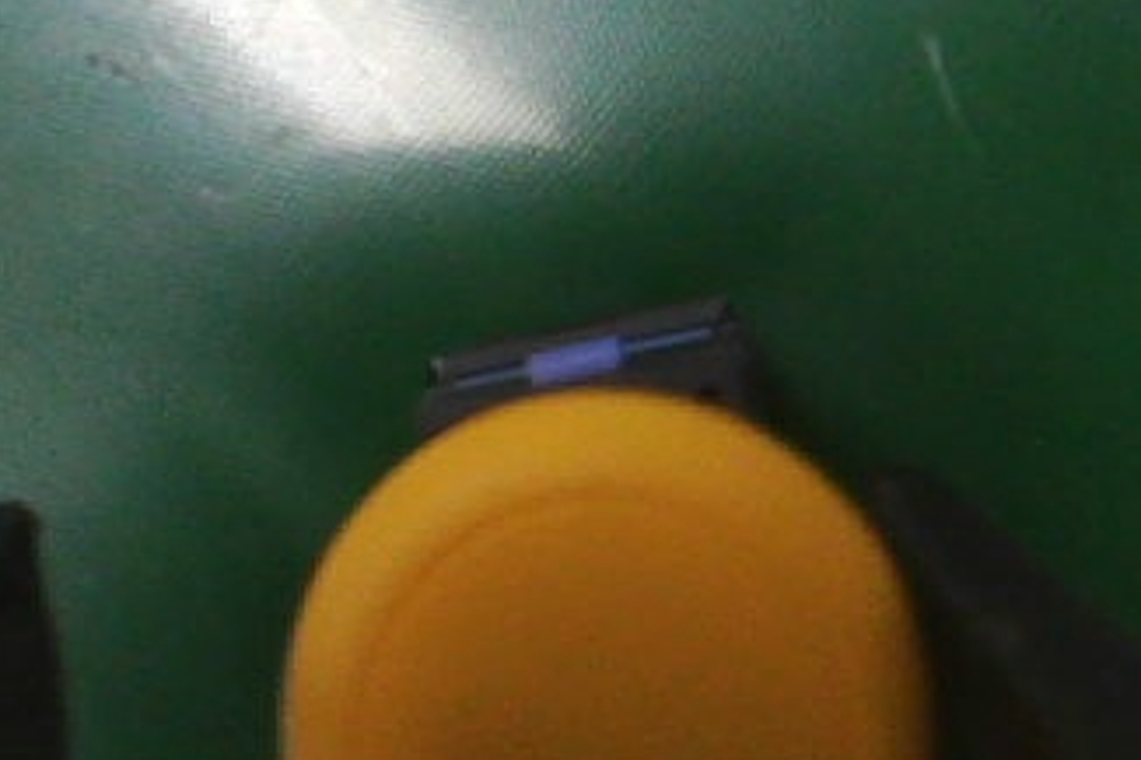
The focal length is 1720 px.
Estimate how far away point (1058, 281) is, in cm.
17.2
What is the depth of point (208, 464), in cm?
17.6
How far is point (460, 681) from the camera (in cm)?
9.8
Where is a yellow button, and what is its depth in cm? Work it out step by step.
Position in the image: (610, 702)
Endpoints: (288, 710), (925, 710)
Size in pixels = 925 - 288 = 637 px
Actual size ~ 3.6 cm
Depth = focal length * actual size / size in pixels = 1720 * 3.6 / 637 = 9.7 cm
